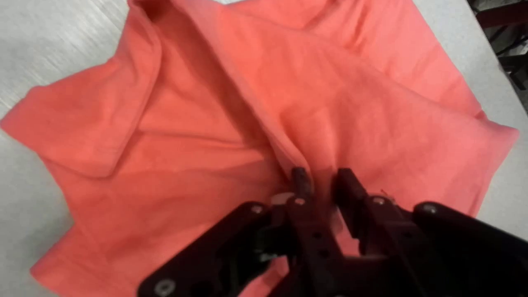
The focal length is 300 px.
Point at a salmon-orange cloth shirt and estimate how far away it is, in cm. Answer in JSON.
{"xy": [252, 88], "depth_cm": 17.0}
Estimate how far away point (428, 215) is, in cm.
11.6
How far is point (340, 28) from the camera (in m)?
0.195
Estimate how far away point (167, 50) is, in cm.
16.8
